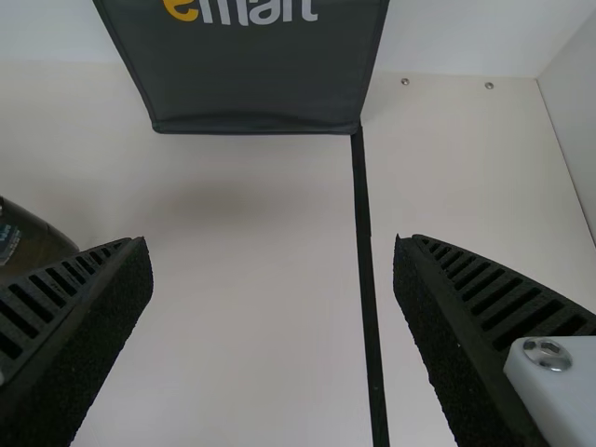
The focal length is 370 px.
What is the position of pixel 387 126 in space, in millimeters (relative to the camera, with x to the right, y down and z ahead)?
(134, -146, 548)

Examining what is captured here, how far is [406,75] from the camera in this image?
594 millimetres

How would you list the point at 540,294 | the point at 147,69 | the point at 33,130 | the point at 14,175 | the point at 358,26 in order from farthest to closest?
the point at 33,130, the point at 14,175, the point at 147,69, the point at 358,26, the point at 540,294

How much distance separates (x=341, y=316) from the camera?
426 millimetres

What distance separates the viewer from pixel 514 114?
571 millimetres

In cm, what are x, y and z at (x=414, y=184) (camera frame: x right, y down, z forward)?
(16.1, -5.3, 50.6)

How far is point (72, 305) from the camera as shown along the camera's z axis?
7.9 centimetres

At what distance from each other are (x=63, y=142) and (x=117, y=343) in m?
0.527

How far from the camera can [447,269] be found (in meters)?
0.095

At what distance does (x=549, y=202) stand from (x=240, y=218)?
42.8 cm

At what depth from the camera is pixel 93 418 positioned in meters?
0.370

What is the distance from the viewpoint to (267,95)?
0.461m

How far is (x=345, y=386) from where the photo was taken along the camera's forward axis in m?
0.394

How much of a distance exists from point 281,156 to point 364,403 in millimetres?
327

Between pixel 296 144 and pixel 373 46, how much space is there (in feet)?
0.565

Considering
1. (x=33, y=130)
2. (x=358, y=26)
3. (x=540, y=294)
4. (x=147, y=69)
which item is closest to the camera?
(x=540, y=294)

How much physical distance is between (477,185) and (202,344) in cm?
41.7

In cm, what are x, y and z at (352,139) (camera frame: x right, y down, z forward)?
(7.8, -12.3, 53.4)

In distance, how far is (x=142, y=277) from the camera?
110 mm

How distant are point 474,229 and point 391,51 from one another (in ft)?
0.977

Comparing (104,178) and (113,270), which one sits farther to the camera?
(104,178)

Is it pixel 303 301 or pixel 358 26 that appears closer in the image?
pixel 358 26

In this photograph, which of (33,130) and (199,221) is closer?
(199,221)
